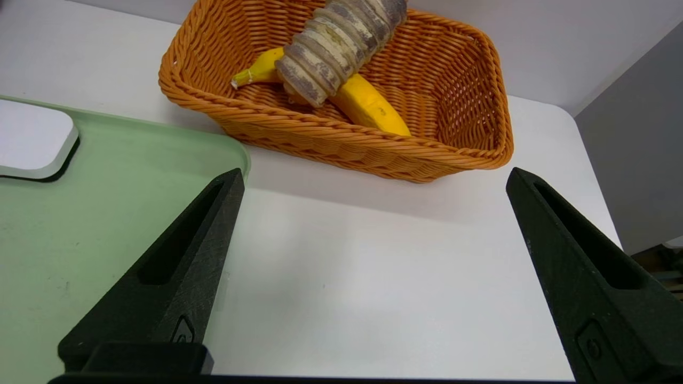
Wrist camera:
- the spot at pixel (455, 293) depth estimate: 308 millimeters.
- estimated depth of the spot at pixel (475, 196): 369 millimeters.
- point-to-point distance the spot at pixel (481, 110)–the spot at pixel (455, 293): 175 millimeters.
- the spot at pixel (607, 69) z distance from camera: 440 millimeters.
